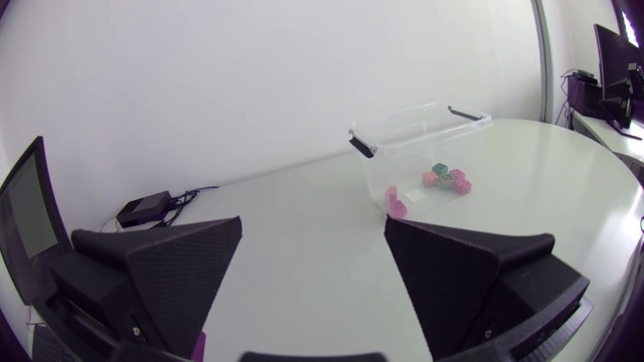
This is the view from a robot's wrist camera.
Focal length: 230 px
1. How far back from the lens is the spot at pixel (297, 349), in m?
Looks like 0.238 m.
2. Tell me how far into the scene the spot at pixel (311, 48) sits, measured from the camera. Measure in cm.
About 66.0 cm from the camera.
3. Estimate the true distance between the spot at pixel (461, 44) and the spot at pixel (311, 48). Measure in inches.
Somewhere around 24.5 in.
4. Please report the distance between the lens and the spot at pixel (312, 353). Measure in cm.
Approximately 23.0 cm.
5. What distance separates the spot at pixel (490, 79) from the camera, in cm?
The depth is 75.9 cm.
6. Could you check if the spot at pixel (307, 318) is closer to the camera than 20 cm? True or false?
false
